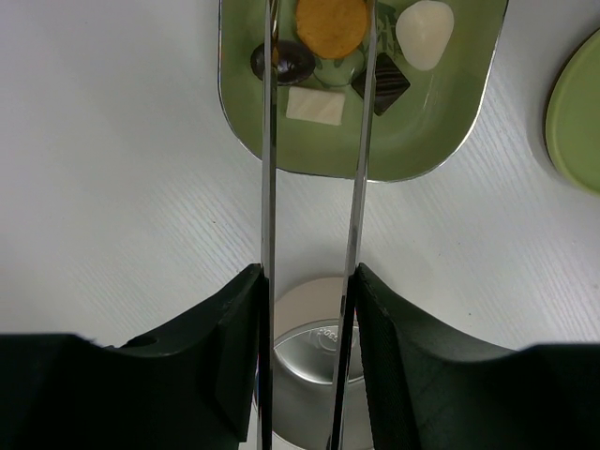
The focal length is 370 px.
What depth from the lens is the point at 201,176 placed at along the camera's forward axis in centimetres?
25.2

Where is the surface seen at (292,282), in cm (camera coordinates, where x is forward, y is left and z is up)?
(28.2, 0.9, -4.4)

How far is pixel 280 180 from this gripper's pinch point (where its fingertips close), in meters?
0.115

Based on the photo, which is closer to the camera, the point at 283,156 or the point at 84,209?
the point at 283,156

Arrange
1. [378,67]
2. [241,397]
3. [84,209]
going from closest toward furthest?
[241,397] → [378,67] → [84,209]

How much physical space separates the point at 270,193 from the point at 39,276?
199 mm

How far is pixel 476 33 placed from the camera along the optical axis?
192mm

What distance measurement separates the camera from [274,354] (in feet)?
0.978

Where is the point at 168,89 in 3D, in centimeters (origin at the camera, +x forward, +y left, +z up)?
(23.1, 8.7, 8.6)

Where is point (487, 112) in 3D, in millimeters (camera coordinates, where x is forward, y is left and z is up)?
(230, -115, 72)

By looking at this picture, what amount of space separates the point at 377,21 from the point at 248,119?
0.093 m

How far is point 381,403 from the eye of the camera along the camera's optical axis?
3.65 inches

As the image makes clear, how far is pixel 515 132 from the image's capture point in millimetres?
234

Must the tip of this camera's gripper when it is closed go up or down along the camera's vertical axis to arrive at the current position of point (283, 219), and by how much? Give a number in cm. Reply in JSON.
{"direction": "up", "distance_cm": 2.3}

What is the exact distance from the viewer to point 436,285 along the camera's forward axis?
279 mm

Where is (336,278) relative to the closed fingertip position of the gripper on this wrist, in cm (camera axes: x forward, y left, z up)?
(12.1, -2.2, -2.0)

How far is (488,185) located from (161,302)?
260mm

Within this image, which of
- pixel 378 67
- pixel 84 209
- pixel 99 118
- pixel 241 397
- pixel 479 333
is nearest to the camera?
pixel 241 397

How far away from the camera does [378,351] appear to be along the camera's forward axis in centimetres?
9.5

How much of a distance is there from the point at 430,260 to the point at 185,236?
0.183 m

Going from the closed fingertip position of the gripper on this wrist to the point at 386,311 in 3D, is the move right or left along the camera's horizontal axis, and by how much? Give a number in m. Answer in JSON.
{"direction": "right", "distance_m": 0.020}

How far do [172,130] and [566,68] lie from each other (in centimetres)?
24.5

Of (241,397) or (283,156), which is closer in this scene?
(241,397)

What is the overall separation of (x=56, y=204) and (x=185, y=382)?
0.261m

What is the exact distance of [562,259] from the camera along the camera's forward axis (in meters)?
0.268

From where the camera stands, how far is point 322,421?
28.2 centimetres

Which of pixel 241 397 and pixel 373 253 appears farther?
pixel 373 253
